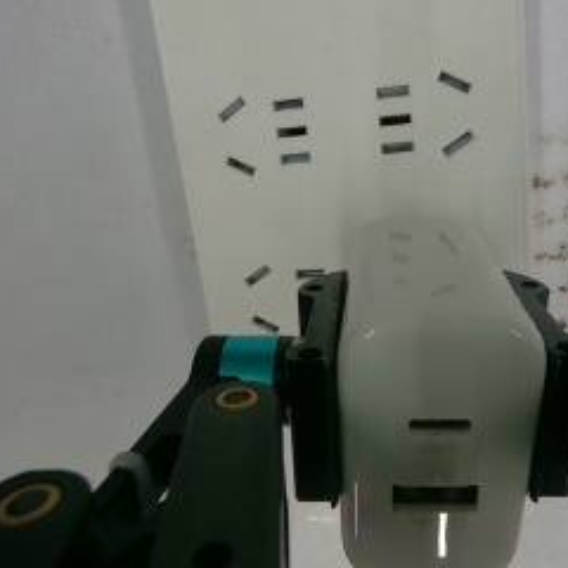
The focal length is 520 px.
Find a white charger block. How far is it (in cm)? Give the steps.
Pixel: (443, 349)
Endpoints: (339, 392), (540, 392)
Size in pixels = 540 - 339 = 201 px
True size: about 2.9 cm
Distance from the camera = focal length * true size / size in pixels = 520 * 2.9 / 201 = 7.5 cm
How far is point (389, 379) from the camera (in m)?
0.072
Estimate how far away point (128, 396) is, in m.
0.186
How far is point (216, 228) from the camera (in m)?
0.134
